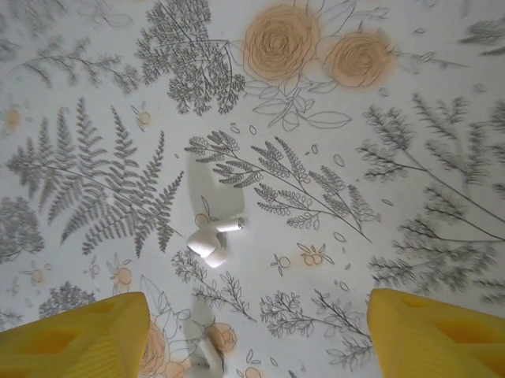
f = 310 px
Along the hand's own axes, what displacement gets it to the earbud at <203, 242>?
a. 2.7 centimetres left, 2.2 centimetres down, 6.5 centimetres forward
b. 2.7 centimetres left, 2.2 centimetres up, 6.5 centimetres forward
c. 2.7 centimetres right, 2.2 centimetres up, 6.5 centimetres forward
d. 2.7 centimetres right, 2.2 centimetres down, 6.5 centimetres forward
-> a. 2.7 centimetres left, 2.2 centimetres down, 6.5 centimetres forward
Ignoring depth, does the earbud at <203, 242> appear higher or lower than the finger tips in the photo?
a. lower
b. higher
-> b. higher
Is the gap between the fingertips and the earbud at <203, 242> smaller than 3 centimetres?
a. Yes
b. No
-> b. No
